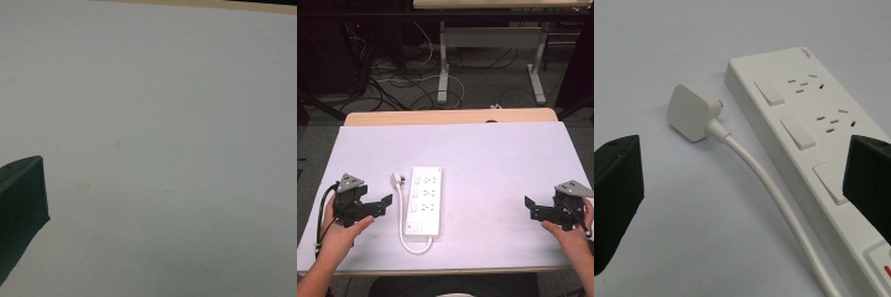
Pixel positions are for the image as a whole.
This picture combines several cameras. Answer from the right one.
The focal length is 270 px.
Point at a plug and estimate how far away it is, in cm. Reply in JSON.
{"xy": [692, 112], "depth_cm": 19.7}
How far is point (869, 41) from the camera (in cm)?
32.8
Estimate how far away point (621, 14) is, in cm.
29.5
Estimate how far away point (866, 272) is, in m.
0.147
